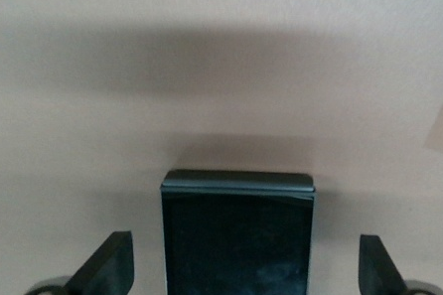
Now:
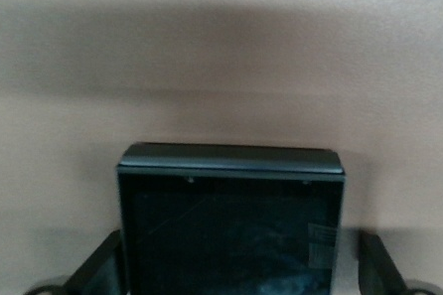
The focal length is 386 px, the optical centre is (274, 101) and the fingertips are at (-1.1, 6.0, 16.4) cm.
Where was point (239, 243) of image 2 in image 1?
[243, 239]
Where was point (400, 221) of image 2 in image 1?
[359, 225]
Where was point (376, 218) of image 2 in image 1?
[341, 222]
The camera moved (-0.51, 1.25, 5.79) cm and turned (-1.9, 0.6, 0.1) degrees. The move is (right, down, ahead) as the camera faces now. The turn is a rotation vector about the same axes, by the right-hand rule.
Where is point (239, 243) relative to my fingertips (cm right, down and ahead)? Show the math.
In image 1: (243, 239)
Lens distortion: small
Without the rotation = (243, 239) rotated by (1.9, -0.6, -0.1) degrees = (240, 225)
Parallax in y = 225 - 243 = -18 px
Pixels from centre = 225 - 101 = 124 px
Depth = (focal length * move down - pixels from centre * move ahead) / parallax = (386 * 1.25 - 124 * 5.79) / (-18) = (482.5 - 717.96) / (-18) = -235.46 / (-18) = 13.1 cm
Right of the camera = (x - centre x) * depth / focal length = (239 - 274) * 13.1 / 386 = -1.2 cm
Down from the camera = (y - centre y) * depth / focal length = (243 - 101) * 13.1 / 386 = 4.8 cm
From the fingertips = (right, down, depth) - fingertips = (-1.2, 4.8, 13.1) - (-1.1, 6.0, 16.4) = (-0.1, -1.2, -3.3) cm
Between the fingers? maybe
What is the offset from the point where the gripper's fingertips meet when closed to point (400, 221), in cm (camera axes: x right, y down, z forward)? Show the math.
In image 1: (359, 225)
Lens distortion: small
Without the rotation = (359, 225) rotated by (1.9, -0.6, -0.1) degrees = (354, 211)
Parallax in x = 354 - 400 = -46 px
Pixels from centre = 354 - 274 = 80 px
Depth = (focal length * move right - pixels from centre * move ahead) / parallax = (386 * (-0.51) - 80 * 5.79) / (-46) = (-196.86 - 463.2) / (-46) = -660.06 / (-46) = 14.3 cm
Right of the camera = (x - centre x) * depth / focal length = (400 - 274) * 14.3 / 386 = 4.7 cm
Down from the camera = (y - centre y) * depth / focal length = (221 - 101) * 14.3 / 386 = 4.4 cm
From the fingertips = (right, down, depth) - fingertips = (4.7, 4.4, 14.3) - (-1.1, 6.0, 16.4) = (5.8, -1.6, -2.1) cm
Between the fingers? no
